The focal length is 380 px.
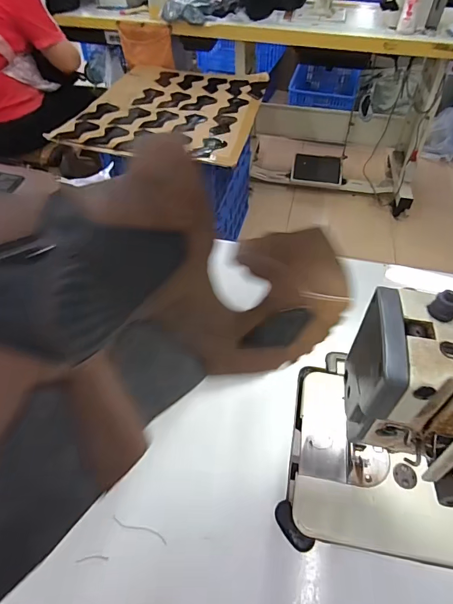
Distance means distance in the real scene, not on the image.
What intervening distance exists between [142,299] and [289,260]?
6.24 inches

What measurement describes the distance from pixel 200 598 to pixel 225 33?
164.2 centimetres

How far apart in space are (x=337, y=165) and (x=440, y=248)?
0.672m

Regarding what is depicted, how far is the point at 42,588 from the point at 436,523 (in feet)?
1.216

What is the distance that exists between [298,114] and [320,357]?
1.856 meters

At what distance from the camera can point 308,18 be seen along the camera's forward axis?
1.389 m

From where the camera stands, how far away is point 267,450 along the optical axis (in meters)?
0.425

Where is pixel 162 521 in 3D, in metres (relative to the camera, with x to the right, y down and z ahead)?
(-0.059, 0.208, 0.392)

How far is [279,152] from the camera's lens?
6.934ft

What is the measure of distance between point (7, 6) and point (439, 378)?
4.734ft

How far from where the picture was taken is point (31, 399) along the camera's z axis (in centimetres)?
23.2

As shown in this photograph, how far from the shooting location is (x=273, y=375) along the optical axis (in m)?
0.482

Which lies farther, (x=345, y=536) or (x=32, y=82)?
(x=32, y=82)

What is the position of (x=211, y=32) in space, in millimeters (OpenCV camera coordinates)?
(-57, -1013, 1366)

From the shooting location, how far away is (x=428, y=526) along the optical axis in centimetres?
39.3

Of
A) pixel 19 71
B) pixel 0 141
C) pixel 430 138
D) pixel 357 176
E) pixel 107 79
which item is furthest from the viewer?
pixel 430 138

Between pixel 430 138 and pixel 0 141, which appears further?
pixel 430 138

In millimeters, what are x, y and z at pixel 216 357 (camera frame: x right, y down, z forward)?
(-9, 59, 426)

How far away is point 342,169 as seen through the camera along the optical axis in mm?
1912

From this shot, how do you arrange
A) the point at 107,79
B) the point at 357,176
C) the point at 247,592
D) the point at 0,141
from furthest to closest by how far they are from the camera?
the point at 357,176 > the point at 107,79 > the point at 0,141 > the point at 247,592

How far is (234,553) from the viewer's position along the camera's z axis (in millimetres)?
373

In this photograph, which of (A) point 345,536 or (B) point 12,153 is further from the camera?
(B) point 12,153

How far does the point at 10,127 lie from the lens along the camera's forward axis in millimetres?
1375
